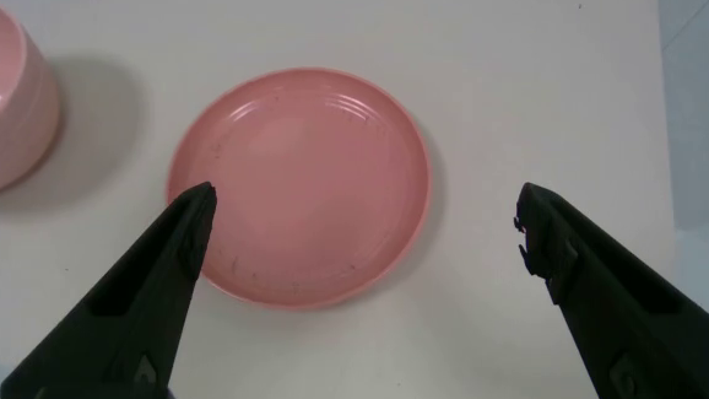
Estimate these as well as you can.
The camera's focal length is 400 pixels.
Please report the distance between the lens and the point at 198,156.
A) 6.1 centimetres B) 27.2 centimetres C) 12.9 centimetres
B
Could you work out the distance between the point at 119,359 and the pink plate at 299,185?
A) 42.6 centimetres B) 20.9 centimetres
B
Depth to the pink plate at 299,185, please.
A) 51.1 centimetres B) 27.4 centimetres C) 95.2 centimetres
B
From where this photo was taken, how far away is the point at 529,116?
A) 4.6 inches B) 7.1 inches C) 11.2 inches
C
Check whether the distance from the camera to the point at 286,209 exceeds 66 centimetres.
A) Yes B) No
B
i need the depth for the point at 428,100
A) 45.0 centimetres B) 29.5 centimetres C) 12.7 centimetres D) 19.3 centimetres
B
